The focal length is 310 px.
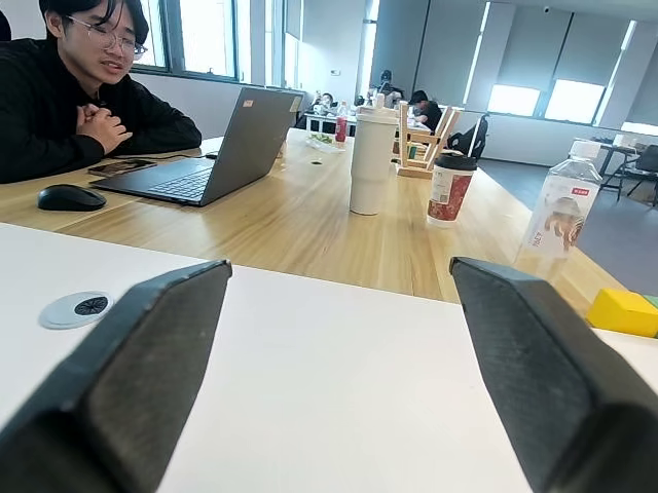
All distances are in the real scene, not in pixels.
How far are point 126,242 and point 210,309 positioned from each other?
1.460ft

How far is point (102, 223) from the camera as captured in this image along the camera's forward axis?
492 mm

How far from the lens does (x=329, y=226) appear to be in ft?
1.960

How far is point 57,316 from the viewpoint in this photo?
0.304 meters

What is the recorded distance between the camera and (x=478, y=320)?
0.282ft

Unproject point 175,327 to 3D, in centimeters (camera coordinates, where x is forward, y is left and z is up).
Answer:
(7.0, 3.6, -1.5)

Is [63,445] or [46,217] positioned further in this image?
[46,217]

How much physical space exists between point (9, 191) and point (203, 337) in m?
0.777

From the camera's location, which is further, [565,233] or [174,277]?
[565,233]

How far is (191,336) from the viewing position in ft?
0.254

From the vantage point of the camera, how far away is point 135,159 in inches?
34.60

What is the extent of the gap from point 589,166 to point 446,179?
0.736ft

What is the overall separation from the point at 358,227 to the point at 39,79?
2.801 ft

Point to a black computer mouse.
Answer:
[70,198]

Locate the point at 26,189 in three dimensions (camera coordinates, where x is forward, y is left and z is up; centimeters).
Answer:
(59.9, 59.8, 13.7)

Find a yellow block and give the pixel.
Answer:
(625, 311)

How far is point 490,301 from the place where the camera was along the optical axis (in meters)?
0.078

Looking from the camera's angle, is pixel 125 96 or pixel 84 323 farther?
pixel 125 96

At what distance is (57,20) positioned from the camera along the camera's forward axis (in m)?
0.717
